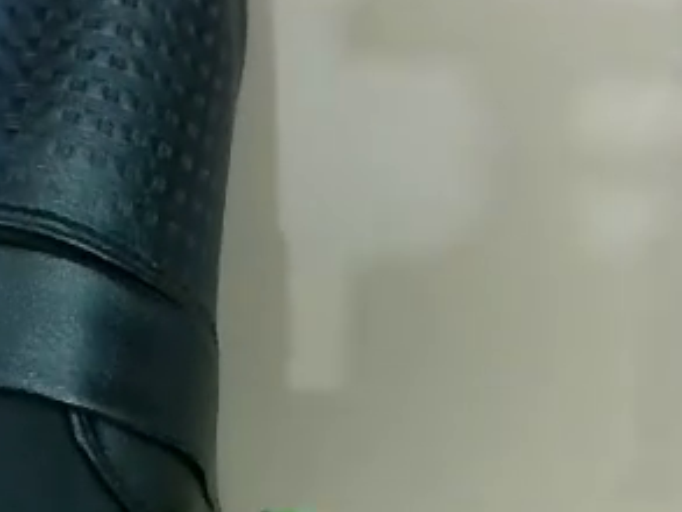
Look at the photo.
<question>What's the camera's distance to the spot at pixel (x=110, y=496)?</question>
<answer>That's 11.3 centimetres.</answer>
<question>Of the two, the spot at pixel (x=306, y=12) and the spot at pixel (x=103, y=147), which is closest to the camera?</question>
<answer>Pretty sure it's the spot at pixel (x=103, y=147).</answer>
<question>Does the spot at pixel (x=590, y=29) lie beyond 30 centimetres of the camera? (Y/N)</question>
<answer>N.</answer>
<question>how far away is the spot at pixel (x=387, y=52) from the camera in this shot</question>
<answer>I'd say 18.8 centimetres.</answer>
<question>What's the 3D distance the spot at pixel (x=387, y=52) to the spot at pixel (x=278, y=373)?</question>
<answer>roughly 8.1 centimetres</answer>
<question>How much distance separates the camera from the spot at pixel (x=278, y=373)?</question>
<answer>The spot at pixel (x=278, y=373) sits about 20.6 centimetres away.</answer>
